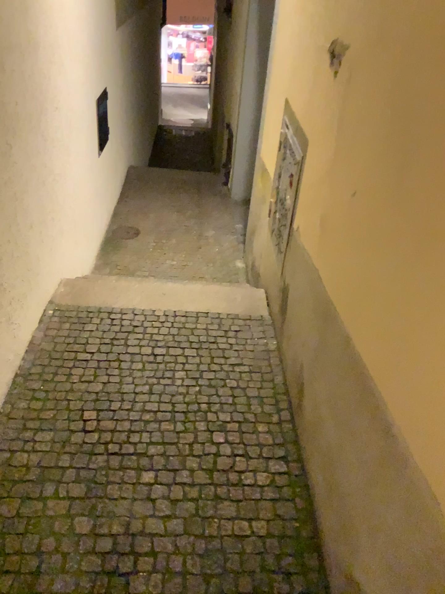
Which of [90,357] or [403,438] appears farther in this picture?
[90,357]

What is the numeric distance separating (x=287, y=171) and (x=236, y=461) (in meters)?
1.61

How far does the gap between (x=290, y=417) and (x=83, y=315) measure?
4.59 ft

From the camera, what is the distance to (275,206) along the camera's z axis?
321cm

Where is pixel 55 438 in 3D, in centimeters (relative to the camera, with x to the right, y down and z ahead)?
(-72, 64, 212)

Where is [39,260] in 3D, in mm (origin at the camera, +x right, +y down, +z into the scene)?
(-1006, -169, 2699)

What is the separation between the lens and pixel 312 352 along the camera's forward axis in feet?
6.70

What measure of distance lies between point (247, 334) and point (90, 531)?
4.76ft

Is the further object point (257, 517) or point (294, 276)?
point (294, 276)

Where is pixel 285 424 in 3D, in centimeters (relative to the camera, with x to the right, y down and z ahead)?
(30, 63, 231)

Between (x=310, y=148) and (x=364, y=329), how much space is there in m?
1.10

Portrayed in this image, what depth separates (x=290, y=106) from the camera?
2.78 metres

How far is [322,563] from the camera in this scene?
5.67 feet

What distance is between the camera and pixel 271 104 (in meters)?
3.57

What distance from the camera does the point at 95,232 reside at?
4633 mm

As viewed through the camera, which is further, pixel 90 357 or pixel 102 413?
pixel 90 357

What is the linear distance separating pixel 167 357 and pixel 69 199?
1.45 m

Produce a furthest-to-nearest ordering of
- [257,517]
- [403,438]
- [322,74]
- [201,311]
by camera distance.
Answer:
[201,311], [322,74], [257,517], [403,438]

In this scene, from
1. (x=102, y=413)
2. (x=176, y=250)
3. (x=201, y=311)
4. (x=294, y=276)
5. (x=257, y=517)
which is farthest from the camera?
(x=176, y=250)

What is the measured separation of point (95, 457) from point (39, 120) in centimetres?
171

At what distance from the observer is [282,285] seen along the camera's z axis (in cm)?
279

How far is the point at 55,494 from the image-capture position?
1891mm

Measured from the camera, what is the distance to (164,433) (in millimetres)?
2203
